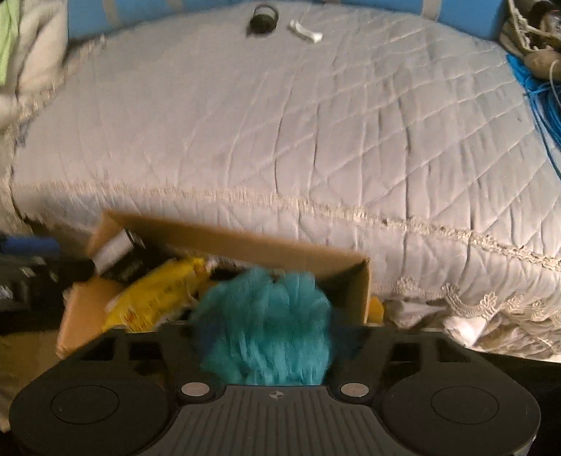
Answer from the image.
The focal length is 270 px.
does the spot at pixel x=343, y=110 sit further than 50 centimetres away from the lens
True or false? False.
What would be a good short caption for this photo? Gripper over an open box beside a quilted bed
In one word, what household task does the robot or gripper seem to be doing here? Tidying
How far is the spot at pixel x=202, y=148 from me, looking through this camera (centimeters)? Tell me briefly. The spot at pixel x=202, y=148 appears at a camera distance of 28.1 centimetres.
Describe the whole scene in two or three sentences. A black gripper reaches in from the bottom of the view, over an open cardboard box holding a crumpled teal item, something yellow and other things. Behind the box is a pale quilted cover with a lacy trim, with a couple of small objects lying on it. A blue cable or cord is visible at the right edge.
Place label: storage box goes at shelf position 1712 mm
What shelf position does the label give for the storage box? 1712 mm
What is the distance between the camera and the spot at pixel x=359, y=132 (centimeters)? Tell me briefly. Measured from the camera, the spot at pixel x=359, y=132 is 26.5 centimetres away.
